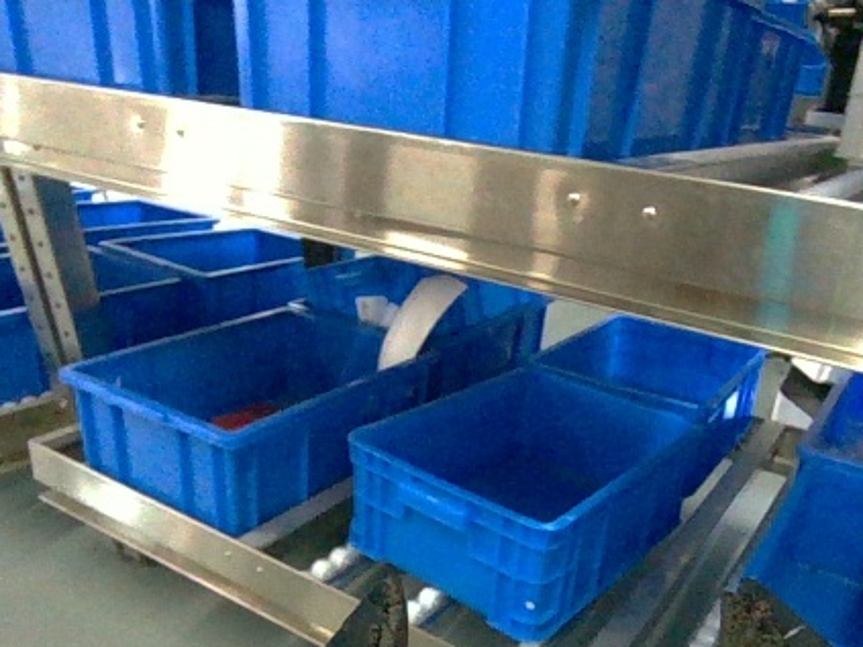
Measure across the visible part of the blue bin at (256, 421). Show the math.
Physical size ~ 51.6 cm
Opposite edges: (93, 467), (425, 375)
Size in pixels = sqrt((425 - 93)**2 + (467 - 375)**2) = 345 px
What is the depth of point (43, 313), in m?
1.29
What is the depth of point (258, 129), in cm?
70.7
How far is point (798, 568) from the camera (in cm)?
113.3
